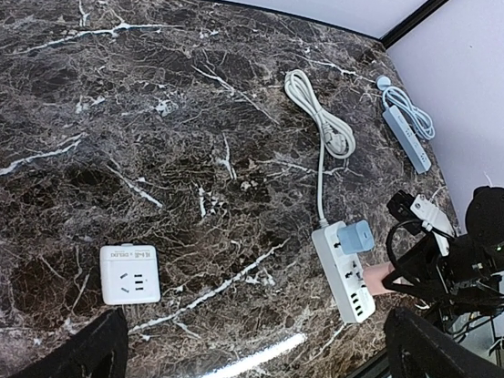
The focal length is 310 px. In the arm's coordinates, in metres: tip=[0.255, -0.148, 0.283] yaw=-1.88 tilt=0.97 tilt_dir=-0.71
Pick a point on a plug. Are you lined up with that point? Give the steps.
Plug: pixel (129, 275)
Where the gripper would land if it went straight down: (138, 307)
Offset right in the picture ≈ -0.019 m
Offset up in the picture ≈ 0.032 m
Picture right, in the arm's axes = (cos(yaw), sin(yaw)) = (cos(-1.88), sin(-1.88)) = (-0.304, -0.953)
Picture up, in the arm's axes = (-sin(yaw), cos(yaw)) = (0.953, -0.304)
Move = offset right * picture right + offset up * picture up = -0.019 * (-0.304, -0.953) + 0.032 * (0.953, -0.304) = (0.036, 0.008) m
Goal = tip + move = (0.255, -0.148) + (0.036, 0.008) = (0.291, -0.140) m
Distance to move = sqrt(0.036^2 + 0.008^2) = 0.037 m
Lined up (within 0.02 m)? 0.037 >= 0.02, so no
